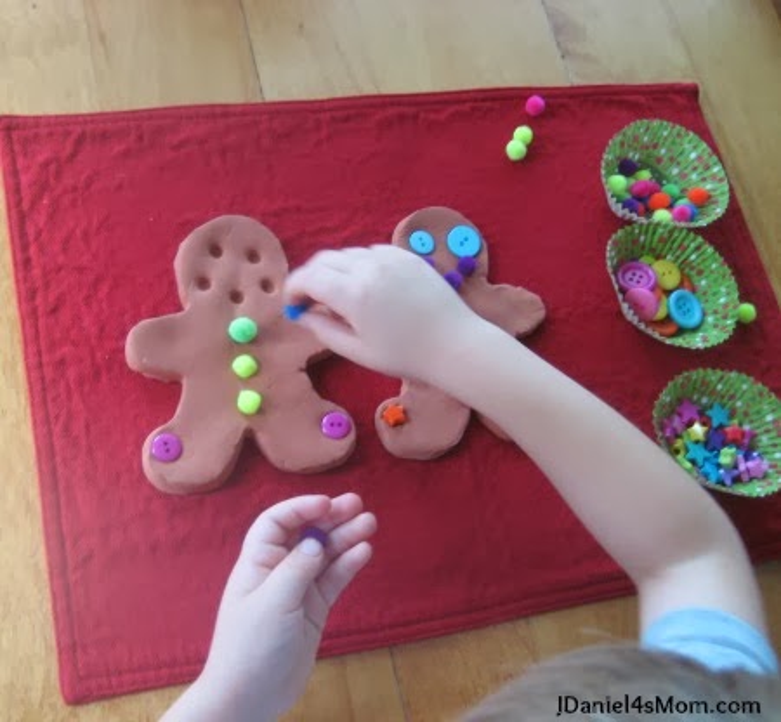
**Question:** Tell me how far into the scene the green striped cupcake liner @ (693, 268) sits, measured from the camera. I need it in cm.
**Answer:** 71.7 centimeters.

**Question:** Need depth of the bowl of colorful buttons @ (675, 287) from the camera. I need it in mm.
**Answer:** 711 millimeters.

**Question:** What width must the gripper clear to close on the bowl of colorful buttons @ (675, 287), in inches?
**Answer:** 3.1 inches.

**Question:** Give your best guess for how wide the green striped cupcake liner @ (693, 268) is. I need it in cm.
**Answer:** 7.8 centimeters.

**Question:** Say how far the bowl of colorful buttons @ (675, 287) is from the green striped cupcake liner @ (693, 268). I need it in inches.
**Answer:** 0.6 inches.

